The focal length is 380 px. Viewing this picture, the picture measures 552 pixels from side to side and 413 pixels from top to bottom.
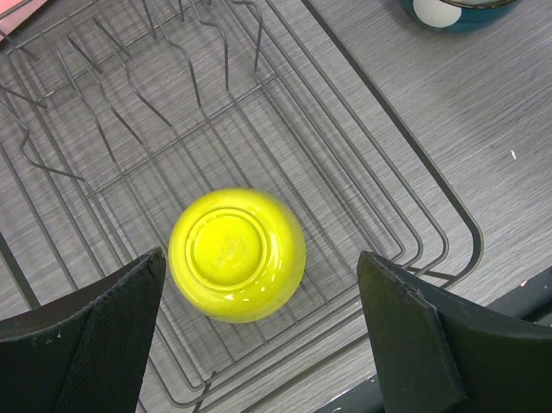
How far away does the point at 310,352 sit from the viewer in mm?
318

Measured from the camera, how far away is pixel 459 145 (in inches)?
13.30

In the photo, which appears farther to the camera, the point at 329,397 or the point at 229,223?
the point at 329,397

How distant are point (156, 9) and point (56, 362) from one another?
39.3 centimetres

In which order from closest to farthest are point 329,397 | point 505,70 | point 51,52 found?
point 329,397 < point 505,70 < point 51,52

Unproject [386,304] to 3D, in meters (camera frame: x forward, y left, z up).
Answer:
(0.117, -0.035, -0.031)

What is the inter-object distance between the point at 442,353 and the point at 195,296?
0.683 ft

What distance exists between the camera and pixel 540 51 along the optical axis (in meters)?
0.35

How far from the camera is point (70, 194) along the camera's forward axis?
35.5 cm

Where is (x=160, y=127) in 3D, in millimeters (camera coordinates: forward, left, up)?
(360, 111, 76)

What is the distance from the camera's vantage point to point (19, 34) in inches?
15.10

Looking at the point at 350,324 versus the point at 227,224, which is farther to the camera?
the point at 350,324

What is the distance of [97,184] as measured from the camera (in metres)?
0.35

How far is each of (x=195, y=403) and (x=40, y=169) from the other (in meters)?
0.26

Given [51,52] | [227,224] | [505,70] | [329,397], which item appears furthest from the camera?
[51,52]

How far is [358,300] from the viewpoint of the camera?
32.2 centimetres

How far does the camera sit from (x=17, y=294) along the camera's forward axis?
343 mm

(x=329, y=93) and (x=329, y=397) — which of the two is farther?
(x=329, y=93)

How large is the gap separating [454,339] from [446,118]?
311mm

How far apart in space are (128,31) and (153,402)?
0.35m

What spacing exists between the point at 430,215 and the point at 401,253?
0.04m

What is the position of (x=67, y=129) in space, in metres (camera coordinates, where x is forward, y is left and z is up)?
(0.366, 0.206, 0.076)

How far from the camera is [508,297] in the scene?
0.32 m
